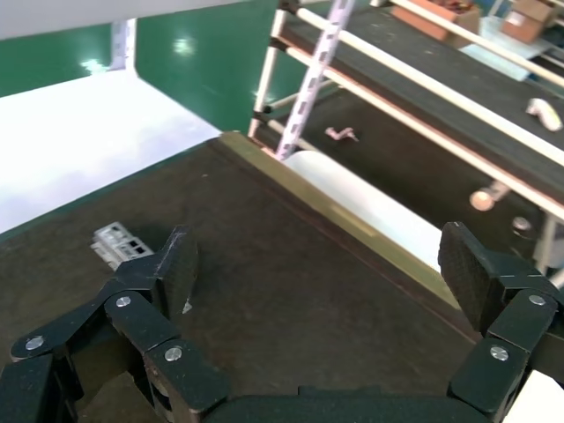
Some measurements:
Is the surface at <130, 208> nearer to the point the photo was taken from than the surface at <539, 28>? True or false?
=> True
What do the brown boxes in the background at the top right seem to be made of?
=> They seem to be made of cardboard.
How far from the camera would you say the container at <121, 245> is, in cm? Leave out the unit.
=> 43.4
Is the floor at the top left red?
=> No, it is green.
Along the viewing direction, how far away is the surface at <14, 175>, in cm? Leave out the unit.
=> 62.0
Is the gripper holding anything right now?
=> No, nothing.
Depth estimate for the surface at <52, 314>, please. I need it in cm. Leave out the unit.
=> 37.8
